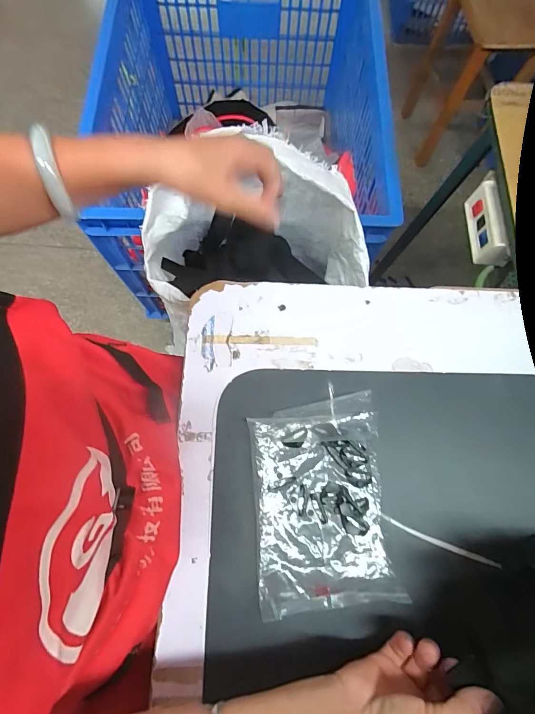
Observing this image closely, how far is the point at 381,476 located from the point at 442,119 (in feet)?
4.494

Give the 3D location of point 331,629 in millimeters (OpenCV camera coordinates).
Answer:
(61, 257, 348)

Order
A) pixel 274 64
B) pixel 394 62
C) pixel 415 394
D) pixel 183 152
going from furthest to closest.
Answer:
1. pixel 394 62
2. pixel 274 64
3. pixel 415 394
4. pixel 183 152

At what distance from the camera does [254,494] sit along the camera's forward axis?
377mm

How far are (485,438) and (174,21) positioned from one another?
4.164 ft

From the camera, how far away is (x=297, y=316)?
44.2 cm

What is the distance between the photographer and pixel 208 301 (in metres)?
0.443

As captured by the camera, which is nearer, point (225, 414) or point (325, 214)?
point (225, 414)

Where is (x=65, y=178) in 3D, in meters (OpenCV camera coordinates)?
(-0.170, -0.149, 0.310)

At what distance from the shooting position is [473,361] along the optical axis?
0.433 meters

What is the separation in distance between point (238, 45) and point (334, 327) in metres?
1.094

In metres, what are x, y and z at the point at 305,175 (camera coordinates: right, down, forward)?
(0.054, -0.255, 0.519)

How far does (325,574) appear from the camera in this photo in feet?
1.158

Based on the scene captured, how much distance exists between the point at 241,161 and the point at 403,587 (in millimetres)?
426

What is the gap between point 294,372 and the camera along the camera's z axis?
42.2 centimetres

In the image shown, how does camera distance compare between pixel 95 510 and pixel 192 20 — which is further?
pixel 192 20

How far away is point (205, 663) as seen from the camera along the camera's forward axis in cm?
33.4

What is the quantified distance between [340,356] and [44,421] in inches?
12.37

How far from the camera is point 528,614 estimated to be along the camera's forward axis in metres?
0.275

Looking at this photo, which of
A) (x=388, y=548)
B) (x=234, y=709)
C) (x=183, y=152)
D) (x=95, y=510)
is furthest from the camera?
(x=388, y=548)

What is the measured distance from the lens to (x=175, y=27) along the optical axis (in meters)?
1.019

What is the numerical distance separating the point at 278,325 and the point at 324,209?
0.269 meters
